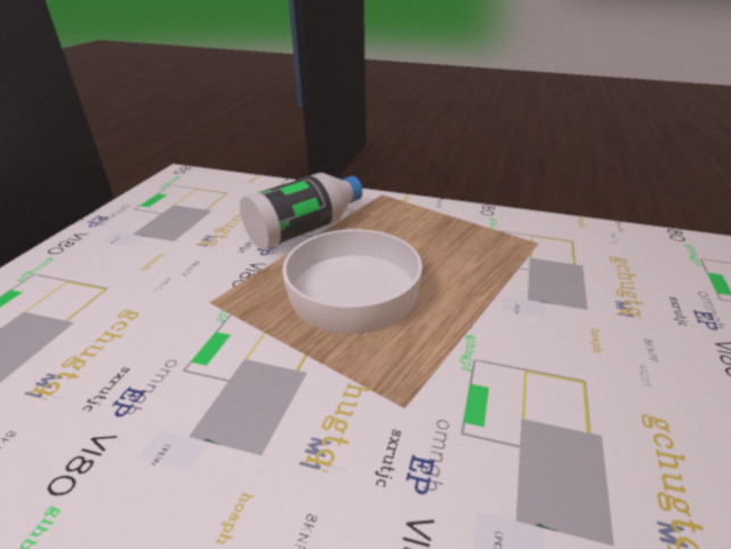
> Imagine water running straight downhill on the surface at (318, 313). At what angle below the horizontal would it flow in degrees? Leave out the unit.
85
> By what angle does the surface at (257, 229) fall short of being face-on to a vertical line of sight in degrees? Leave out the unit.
90
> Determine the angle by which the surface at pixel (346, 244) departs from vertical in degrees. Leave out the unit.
6
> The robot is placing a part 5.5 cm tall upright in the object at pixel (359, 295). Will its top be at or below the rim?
No
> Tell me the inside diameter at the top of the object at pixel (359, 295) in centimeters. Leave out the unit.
12.4
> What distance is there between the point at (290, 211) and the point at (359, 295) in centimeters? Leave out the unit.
12.8
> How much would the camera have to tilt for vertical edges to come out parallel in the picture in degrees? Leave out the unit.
35
